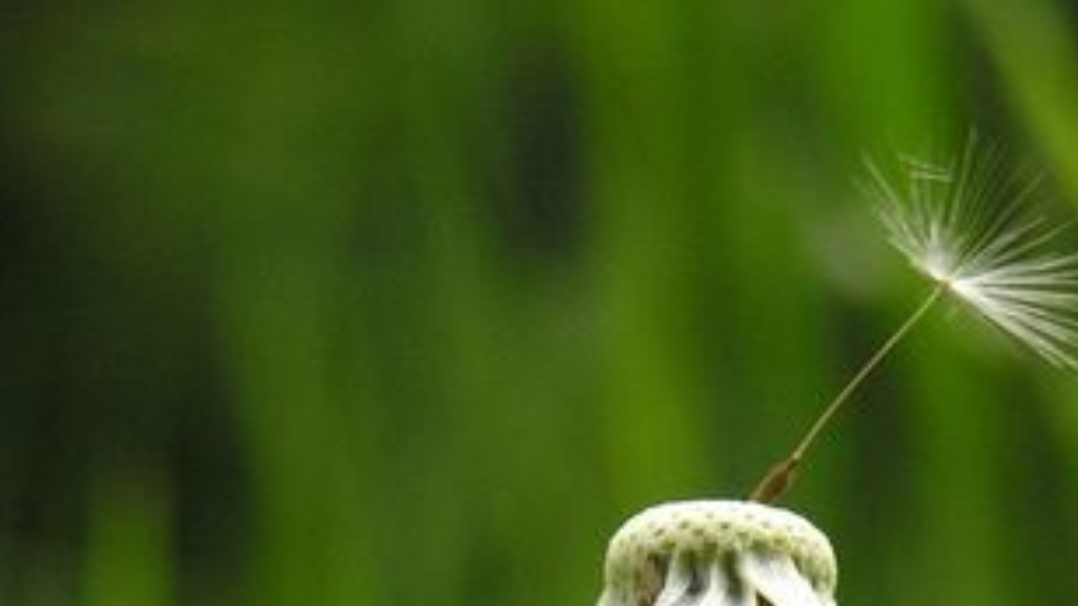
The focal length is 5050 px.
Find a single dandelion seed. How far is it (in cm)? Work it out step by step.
Position in the image: (974, 271)
Opposite edges: (750, 499), (1041, 215)
Apparent span = sqrt((1041 - 750)^2 + (499 - 215)^2) = 407 px
Physical span ≈ 1.6 cm
Depth = focal length * physical span / apparent span = 5050 * 1.6 / 407 = 19.9 cm
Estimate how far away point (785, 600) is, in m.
0.155
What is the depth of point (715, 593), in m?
0.155
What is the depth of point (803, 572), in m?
0.157
